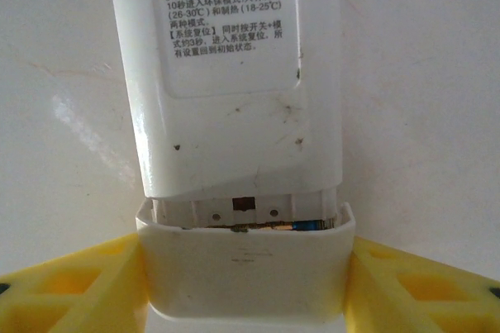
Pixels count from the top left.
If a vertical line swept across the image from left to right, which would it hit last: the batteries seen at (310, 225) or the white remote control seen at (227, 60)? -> the batteries
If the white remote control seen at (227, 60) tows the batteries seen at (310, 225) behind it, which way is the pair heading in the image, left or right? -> left
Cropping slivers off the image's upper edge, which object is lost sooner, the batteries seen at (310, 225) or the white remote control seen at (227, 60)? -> the white remote control
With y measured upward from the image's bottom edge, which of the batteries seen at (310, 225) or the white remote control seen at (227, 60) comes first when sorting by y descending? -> the white remote control
